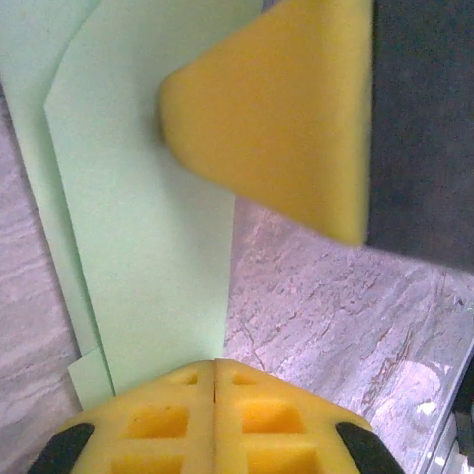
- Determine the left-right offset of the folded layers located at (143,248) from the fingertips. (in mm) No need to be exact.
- Centering the tool tip on the folded layers located at (143,248) calls for a sideways translation of 14 millimetres left.
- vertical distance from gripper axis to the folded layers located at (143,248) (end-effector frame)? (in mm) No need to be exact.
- In the wrist view, the vertical jog that puts the tool tip in line with the folded layers located at (143,248) is 35 millimetres up.
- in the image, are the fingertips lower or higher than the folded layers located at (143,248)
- The fingertips are lower in the image.
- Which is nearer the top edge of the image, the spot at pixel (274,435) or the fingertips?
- The fingertips are closer to the top edge than the spot at pixel (274,435).
